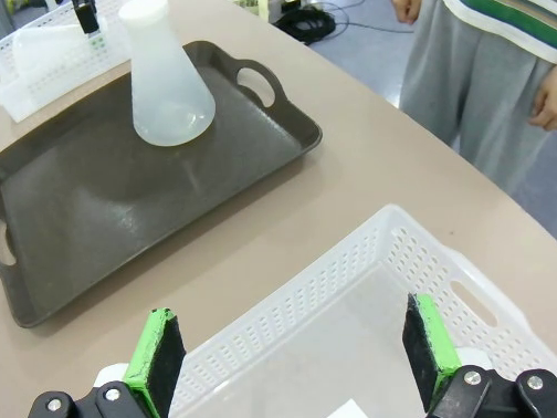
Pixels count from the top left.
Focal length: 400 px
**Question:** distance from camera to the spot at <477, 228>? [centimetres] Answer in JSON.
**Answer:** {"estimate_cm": 38.9}

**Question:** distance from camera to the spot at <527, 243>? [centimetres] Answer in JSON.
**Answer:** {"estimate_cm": 37.3}

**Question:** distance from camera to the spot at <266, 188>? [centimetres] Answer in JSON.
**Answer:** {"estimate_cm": 43.1}

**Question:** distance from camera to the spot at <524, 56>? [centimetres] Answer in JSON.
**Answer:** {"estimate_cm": 56.1}

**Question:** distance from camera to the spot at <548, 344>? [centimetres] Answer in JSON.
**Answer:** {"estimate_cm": 31.0}

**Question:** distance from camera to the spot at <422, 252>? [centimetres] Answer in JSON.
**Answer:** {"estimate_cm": 31.0}

